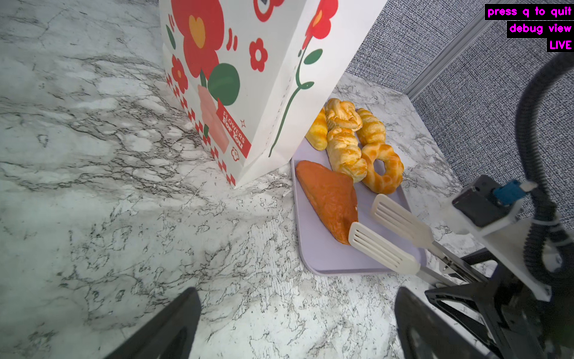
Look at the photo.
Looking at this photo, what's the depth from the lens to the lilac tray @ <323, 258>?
29.3 cm, roughly.
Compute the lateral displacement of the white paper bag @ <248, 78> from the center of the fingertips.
3.9 cm to the left.
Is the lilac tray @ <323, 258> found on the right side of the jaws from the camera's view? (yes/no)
Yes
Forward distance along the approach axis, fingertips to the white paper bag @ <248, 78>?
13.3 cm forward.
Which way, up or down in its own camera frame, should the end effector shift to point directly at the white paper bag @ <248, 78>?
It's up.
